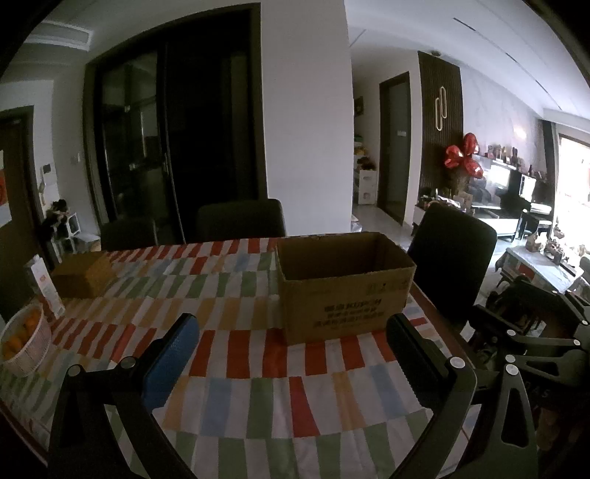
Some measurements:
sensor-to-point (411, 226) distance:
8.5 feet
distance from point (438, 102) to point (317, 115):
5.7 feet
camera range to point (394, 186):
10.2 feet
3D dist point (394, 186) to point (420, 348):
11.5 feet
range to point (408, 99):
6.9 feet
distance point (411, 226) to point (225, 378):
9.2 feet
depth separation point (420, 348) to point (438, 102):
5.5 feet
